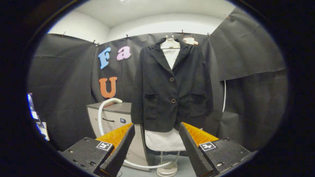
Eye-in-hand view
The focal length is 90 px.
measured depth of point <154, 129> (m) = 0.446
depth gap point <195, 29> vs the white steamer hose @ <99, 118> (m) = 0.491
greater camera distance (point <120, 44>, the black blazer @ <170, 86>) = point <120, 44>
